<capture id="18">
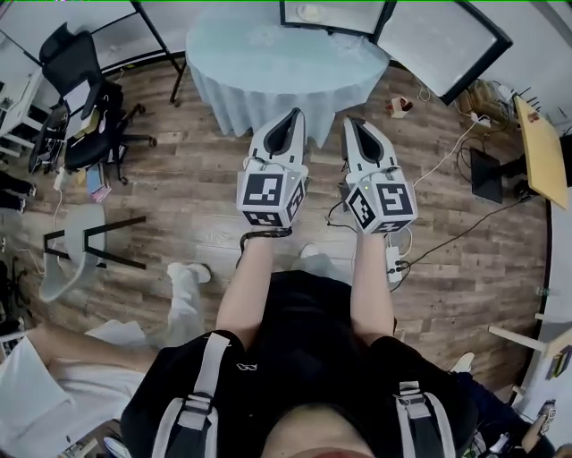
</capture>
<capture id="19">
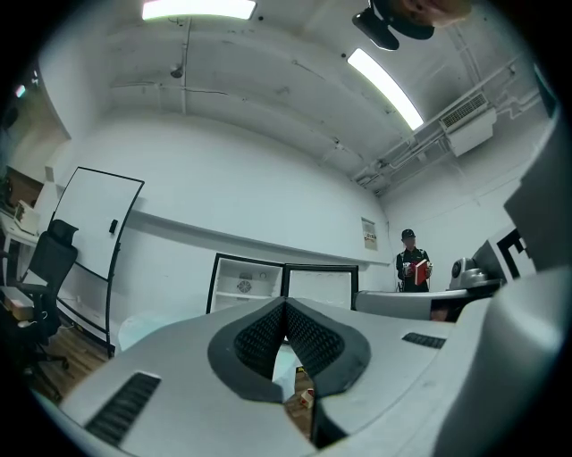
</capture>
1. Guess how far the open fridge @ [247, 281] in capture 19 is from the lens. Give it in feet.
approx. 2.9 feet
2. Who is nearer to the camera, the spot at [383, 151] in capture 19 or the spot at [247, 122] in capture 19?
the spot at [247, 122] in capture 19
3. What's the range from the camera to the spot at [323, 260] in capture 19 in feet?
approx. 5.4 feet
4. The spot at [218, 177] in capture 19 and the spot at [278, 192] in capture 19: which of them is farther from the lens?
the spot at [278, 192] in capture 19
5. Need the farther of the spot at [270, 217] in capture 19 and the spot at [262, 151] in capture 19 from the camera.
the spot at [262, 151] in capture 19
